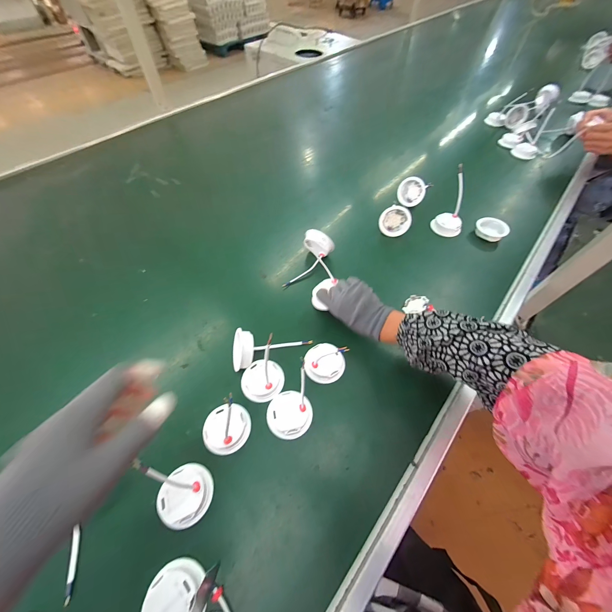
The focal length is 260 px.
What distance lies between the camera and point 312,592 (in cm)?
33.2

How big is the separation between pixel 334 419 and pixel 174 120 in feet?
4.536

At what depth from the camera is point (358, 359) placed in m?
0.488

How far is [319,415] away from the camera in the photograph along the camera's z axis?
43.5 cm

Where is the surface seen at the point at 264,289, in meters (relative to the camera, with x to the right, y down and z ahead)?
(-0.109, -0.043, 0.683)

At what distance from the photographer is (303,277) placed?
0.598 metres

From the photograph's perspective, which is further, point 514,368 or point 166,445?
point 166,445

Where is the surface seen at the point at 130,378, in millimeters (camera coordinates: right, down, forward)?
(-161, 67, 242)

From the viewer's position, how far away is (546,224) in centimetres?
71.2

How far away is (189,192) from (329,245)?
1.636 ft

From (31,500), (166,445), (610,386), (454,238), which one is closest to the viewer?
(31,500)

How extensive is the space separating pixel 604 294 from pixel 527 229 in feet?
0.749

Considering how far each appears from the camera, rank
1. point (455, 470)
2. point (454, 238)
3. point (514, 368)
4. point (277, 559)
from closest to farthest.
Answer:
point (514, 368) → point (277, 559) → point (454, 238) → point (455, 470)

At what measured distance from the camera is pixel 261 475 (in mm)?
392

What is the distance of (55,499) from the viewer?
164 millimetres

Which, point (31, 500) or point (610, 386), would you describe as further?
point (610, 386)

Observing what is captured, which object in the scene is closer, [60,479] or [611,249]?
[60,479]

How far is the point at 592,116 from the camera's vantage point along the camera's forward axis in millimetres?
808

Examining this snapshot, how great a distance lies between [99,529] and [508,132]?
151.3cm

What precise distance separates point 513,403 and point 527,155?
3.370ft

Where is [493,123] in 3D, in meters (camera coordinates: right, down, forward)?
(0.741, -0.721, 1.041)

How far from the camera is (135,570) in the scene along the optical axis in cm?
36.6

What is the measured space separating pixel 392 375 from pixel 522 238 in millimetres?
555
